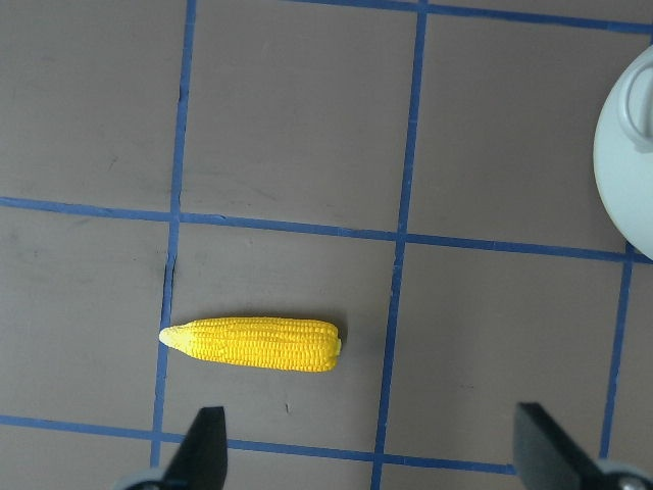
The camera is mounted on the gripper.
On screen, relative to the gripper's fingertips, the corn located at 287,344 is higher.
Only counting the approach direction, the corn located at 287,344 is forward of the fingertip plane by 292 mm.
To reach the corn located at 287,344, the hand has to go left.
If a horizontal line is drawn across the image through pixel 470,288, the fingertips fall below it.
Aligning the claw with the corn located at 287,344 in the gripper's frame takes 54 mm left and 68 mm down.
